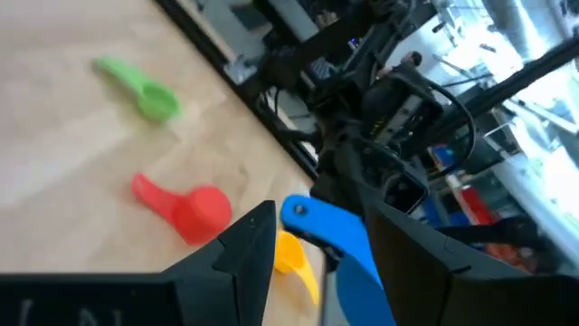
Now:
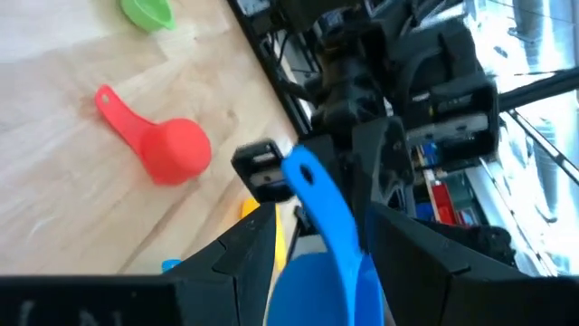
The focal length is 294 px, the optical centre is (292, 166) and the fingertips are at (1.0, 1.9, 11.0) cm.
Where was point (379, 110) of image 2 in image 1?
[365, 141]
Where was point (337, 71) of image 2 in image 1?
[329, 120]
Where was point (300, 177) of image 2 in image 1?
[294, 213]
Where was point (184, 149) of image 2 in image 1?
[208, 211]
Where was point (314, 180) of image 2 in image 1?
[308, 210]
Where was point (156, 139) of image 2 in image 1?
[185, 207]
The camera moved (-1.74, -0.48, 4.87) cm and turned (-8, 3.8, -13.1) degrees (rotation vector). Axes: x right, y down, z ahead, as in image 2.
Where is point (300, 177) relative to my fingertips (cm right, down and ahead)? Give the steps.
Same point in image 1: (294, 213)
Lens distortion: small
Without the rotation = (294, 213) rotated by (8, -3.8, 13.1) degrees = (269, 169)
Shift in x = 269 - 300 = -31 px
Pixels from centre = 269 - 292 = -23 px
Depth = (focal length * move right - pixels from centre * move ahead) / shift = (294 * (-1.74) - (-23) * 4.87) / (-31) = (-511.56 - (-112.01)) / (-31) = -399.55 / (-31) = 12.9 cm
Right of the camera = (x - centre x) * depth / focal length = (300 - 292) * 12.9 / 294 = 0.4 cm
Down from the camera = (y - centre y) * depth / focal length = (177 - 166) * 12.9 / 294 = 0.5 cm
From the fingertips = (right, down, depth) - fingertips = (0.4, 0.5, 12.9) - (1.0, 1.9, 11.0) = (-0.6, -1.4, 1.9) cm
Would the fingertips close on that exact spot? no
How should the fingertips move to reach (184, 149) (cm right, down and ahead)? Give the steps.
Same point in image 1: (208, 211)
Lens distortion: small
Without the rotation = (208, 211) rotated by (8, -3.8, 13.1) degrees = (184, 148)
Shift in y = 148 - 149 = -1 px, too small to triangulate
Estimated depth ~ 32.5 cm
Right of the camera = (x - centre x) * depth / focal length = (184 - 292) * 32.5 / 294 = -11.9 cm
Down from the camera = (y - centre y) * depth / focal length = (149 - 166) * 32.5 / 294 = -1.9 cm
From the fingertips = (right, down, depth) - fingertips = (-11.9, -1.9, 32.5) - (1.0, 1.9, 11.0) = (-12.9, -3.8, 21.5) cm
Would the fingertips close on that exact spot? no
